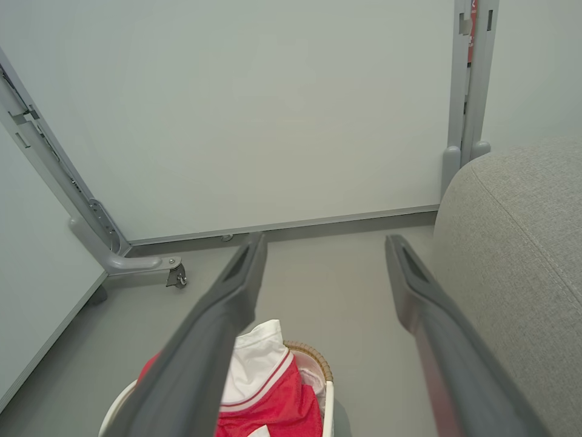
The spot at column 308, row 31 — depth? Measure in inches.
Estimated at 22.9 in.
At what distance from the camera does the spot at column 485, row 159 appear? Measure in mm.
I'd say 411 mm.
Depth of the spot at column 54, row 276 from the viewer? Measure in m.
I'd say 0.713 m.
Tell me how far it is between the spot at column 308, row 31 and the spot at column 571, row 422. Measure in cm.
It comes to 67.4 cm.
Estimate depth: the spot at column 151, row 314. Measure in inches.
It's 31.3 in away.
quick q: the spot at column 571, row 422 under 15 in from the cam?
yes
